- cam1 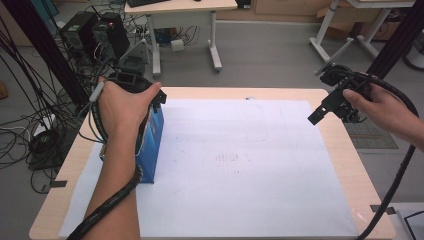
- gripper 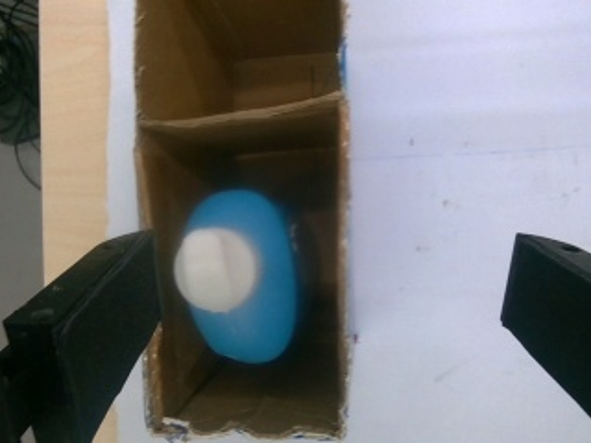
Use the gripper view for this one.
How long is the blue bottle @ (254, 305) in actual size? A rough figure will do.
3 inches or so.

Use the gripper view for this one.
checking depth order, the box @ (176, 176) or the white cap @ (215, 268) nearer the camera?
The white cap.

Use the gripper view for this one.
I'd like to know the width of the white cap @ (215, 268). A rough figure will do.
That'd be about 1 inch.

